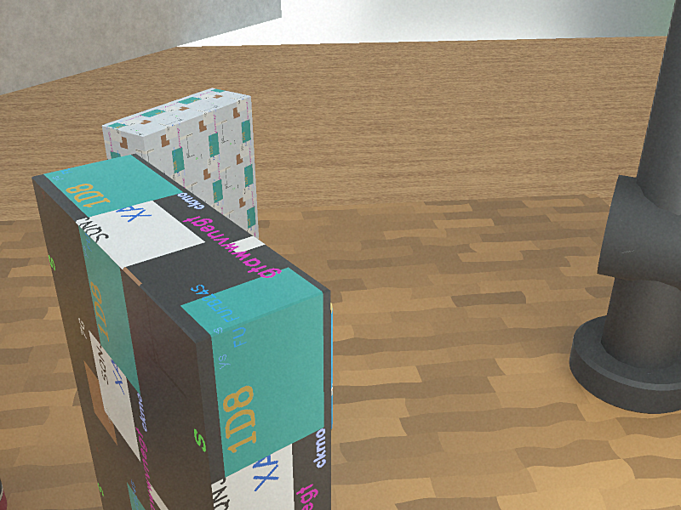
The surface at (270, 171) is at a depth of 290.3cm.
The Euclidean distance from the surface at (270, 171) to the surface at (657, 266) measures 237.8cm.
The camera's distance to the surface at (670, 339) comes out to 66.0cm.
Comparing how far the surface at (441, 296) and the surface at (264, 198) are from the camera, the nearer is the surface at (441, 296).
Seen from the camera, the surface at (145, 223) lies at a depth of 35.8cm.
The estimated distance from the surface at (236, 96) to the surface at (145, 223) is 46.3cm.
